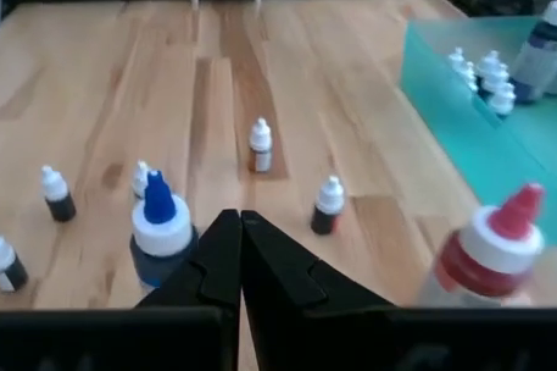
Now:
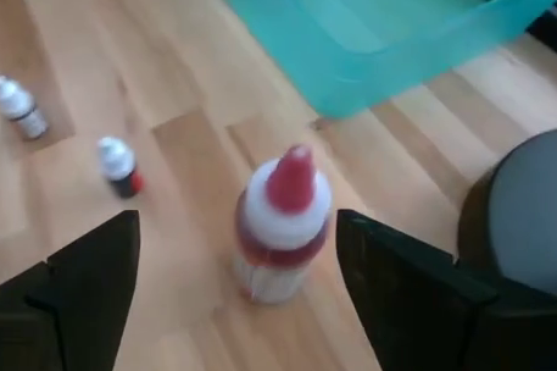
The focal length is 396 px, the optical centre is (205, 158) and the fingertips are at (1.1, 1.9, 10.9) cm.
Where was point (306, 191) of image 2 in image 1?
[530, 222]
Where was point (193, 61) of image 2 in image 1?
[393, 163]
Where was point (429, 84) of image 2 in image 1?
out of view
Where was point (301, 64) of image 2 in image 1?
[500, 186]
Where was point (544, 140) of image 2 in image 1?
out of view
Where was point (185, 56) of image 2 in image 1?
[388, 158]
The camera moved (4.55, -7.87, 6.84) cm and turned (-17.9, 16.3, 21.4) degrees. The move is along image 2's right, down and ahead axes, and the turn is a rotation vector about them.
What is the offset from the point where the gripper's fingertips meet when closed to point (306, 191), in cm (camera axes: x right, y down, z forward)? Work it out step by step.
In image 1: (530, 222)
Lens distortion: small
Corrected for the turn = (530, 222) rotated by (17.9, -16.3, -21.4) degrees = (363, 10)
Disparity in y = 10 − 191 = -181 px
Pixels from centre = 10 − 158 = -148 px
Depth = (focal length × move down − pixels from centre × move ahead) / disparity = (396 × (-7.87) − (-148) × 6.84) / (-181) = (-3116.52 − (-1012.32)) / (-181) = -2104.2 / (-181) = 11.6 cm
Right of the camera = (x − centre x) × depth / focal length = (306 − 205) × 11.6 / 396 = 3.0 cm
Down from the camera = (y − centre y) × depth / focal length = (191 − 158) × 11.6 / 396 = 1.0 cm
Offset = (right, down, depth) − fingertips = (3.0, 1.0, 11.6) − (1.1, 1.9, 10.9) = (1.9, -0.9, 0.7) cm
Is that point where the fingertips would close? maybe
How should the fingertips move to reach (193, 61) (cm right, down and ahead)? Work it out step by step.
In image 1: (393, 163)
Lens distortion: small
Corrected for the turn = (393, 163) rotated by (17.9, -16.3, -21.4) degrees = (244, -6)
Disparity in y = -6 − 61 = -67 px
Pixels from centre = -6 − 158 = -164 px
Depth = (focal length × move down − pixels from centre × move ahead) / disparity = (396 × (-7.87) − (-164) × 6.84) / (-67) = (-3116.52 − (-1121.76)) / (-67) = -1994.76 / (-67) = 29.8 cm
Right of the camera = (x − centre x) × depth / focal length = (193 − 205) × 29.8 / 396 = -0.9 cm
Down from the camera = (y − centre y) × depth / focal length = (61 − 158) × 29.8 / 396 = -7.3 cm
Offset = (right, down, depth) − fingertips = (-0.9, -7.3, 29.8) − (1.1, 1.9, 10.9) = (-2.0, -9.2, 18.9) cm
Is that point where the fingertips would close? no
